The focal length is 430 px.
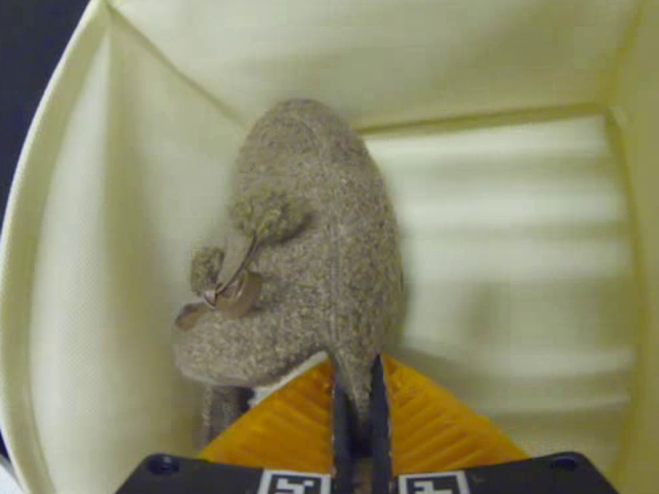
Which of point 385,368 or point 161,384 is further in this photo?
point 161,384

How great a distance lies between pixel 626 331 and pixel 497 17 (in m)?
0.167

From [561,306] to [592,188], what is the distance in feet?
0.219

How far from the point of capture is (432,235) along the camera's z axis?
0.199m

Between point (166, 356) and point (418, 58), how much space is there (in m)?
0.165

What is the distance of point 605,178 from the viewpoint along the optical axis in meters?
0.174

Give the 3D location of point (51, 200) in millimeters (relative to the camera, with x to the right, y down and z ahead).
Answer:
(-86, -11, 110)

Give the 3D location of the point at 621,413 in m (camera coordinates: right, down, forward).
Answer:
(0.133, 0.102, 0.155)

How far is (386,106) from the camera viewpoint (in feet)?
0.595

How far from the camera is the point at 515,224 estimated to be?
0.187 metres

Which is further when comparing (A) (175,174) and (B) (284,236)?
(A) (175,174)

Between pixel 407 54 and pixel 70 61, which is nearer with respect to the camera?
pixel 70 61

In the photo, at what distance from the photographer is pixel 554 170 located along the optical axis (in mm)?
183

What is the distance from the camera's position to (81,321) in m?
0.119

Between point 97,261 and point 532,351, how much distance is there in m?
0.181

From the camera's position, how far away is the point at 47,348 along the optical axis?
0.106m

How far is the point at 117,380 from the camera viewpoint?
0.428 ft

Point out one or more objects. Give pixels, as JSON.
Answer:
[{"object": "grey-brown felt shoe", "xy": [309, 243]}]
